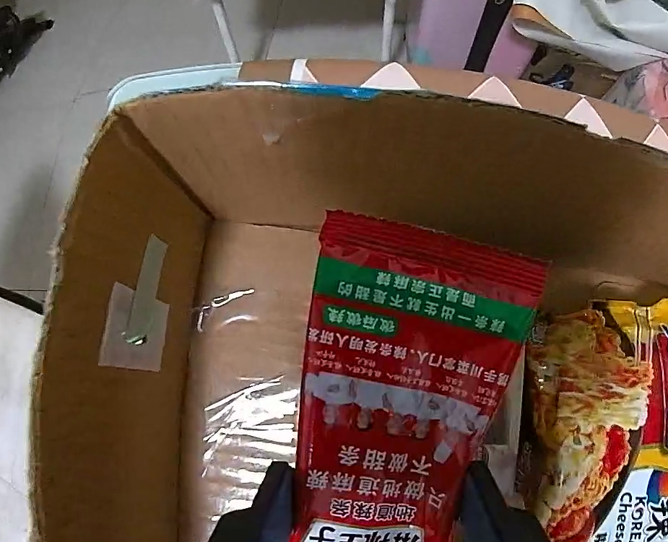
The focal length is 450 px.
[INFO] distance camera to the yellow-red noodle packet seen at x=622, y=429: 5.8 in.
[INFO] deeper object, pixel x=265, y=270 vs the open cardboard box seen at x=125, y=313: Pixel x=265, y=270.
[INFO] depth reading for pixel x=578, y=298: 7.7 in.
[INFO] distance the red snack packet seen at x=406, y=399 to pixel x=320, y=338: 1.0 in.
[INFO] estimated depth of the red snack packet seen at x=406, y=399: 3.9 in.
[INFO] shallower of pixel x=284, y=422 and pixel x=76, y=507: Pixel x=76, y=507.
